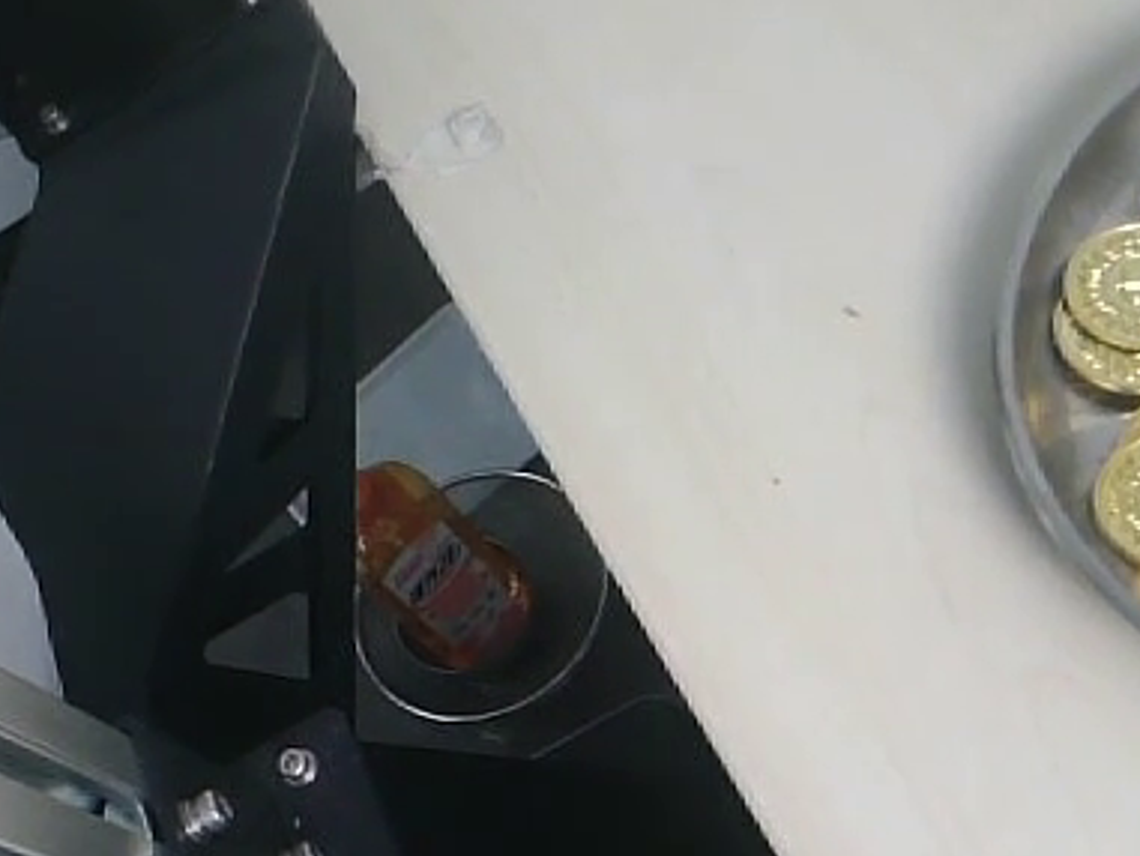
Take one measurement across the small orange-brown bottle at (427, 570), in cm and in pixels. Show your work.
Real span ~ 10.2 cm
Endpoints: (391, 610), (470, 524)
Span in the image = sqrt((470 - 391)**2 + (610 - 524)**2) = 117 px
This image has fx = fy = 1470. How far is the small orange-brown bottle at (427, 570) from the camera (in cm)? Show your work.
Distance = focal length * real span / span in the image = 1470 * 10.2 / 117 = 128.2 cm
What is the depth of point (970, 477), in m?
0.355
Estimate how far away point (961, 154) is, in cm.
39.0
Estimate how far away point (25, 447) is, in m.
0.509
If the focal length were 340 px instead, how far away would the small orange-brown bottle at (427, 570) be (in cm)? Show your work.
Distance = focal length * real span / span in the image = 340 * 10.2 / 117 = 29.6 cm
